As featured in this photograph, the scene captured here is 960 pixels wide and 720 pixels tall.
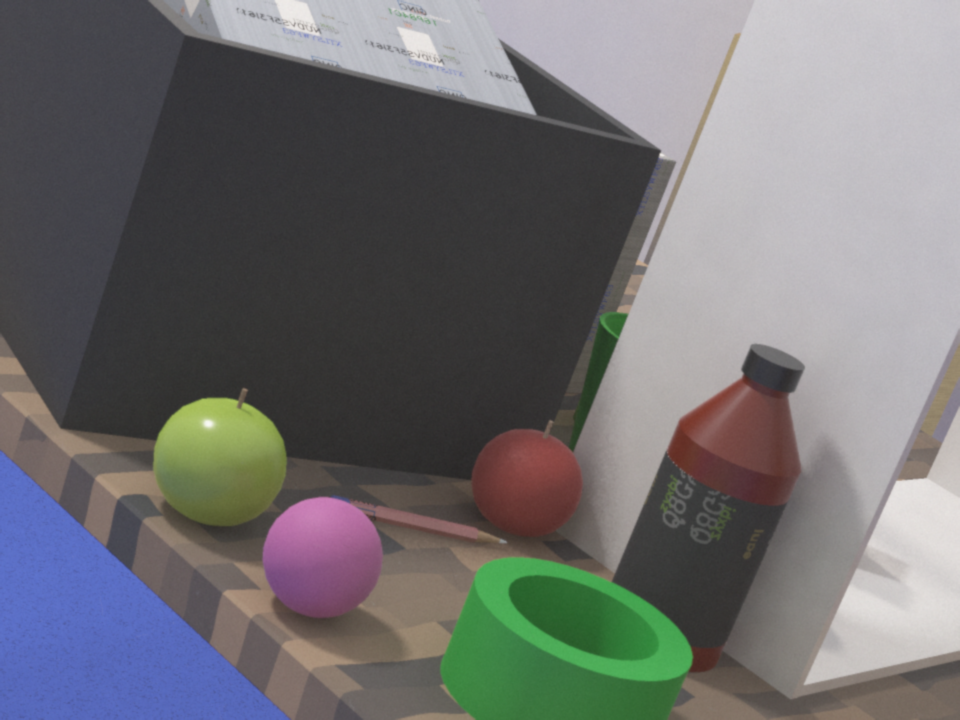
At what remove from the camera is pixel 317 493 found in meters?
1.135

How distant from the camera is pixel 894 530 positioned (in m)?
1.404

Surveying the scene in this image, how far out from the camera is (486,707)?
952 millimetres

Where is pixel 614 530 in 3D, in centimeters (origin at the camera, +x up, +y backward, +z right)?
(-9.6, -117.9, 7.6)

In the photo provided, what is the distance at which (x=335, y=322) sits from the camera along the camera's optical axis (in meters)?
1.142

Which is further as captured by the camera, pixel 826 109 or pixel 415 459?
pixel 415 459

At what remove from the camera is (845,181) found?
3.544 feet

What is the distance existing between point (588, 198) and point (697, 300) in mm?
92

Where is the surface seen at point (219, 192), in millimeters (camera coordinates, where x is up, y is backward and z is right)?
(86, -1075, -134)

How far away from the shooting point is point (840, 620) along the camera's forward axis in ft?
3.982

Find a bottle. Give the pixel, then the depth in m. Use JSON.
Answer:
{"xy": [717, 504], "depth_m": 1.056}

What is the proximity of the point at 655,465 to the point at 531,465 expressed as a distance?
0.070 metres

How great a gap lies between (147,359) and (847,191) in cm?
37.6

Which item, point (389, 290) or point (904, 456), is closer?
point (904, 456)

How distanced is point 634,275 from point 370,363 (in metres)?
0.700

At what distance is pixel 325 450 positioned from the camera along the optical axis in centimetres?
117.7

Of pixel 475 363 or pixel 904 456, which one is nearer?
pixel 904 456

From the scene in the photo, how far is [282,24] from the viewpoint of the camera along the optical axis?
1162mm
